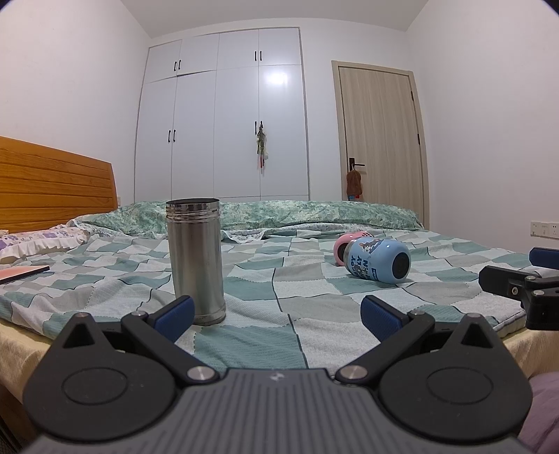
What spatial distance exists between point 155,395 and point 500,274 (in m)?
0.194

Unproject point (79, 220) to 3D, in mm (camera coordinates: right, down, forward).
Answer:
(-1029, -61, 1051)

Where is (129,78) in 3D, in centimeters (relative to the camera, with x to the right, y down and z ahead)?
(-153.3, -157.4, 199.7)

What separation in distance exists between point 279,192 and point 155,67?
6.657 feet

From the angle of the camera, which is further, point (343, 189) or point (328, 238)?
point (343, 189)

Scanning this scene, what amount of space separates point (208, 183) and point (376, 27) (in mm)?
2623

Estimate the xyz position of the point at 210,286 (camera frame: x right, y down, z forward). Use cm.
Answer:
(-8.0, 6.2, 28.8)

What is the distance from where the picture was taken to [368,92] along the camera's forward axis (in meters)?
2.251

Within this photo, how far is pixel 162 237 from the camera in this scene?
3.291ft

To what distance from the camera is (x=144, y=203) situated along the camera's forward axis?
132.2 centimetres

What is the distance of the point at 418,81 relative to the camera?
86.28 inches

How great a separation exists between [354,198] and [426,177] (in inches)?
33.05

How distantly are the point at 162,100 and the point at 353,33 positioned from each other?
2.206 metres

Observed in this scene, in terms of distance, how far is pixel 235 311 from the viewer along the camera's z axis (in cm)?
32.5

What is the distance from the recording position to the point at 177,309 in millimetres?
120

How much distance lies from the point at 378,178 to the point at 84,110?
2651 millimetres

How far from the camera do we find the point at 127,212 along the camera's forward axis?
1.278 meters

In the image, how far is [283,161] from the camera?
2322 millimetres

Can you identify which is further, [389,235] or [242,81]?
[242,81]

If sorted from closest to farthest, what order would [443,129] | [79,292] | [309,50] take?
1. [79,292]
2. [443,129]
3. [309,50]

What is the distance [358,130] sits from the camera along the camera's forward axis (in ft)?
7.508

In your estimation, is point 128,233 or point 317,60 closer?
point 128,233

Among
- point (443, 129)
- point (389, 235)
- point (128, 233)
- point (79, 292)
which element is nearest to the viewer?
point (79, 292)
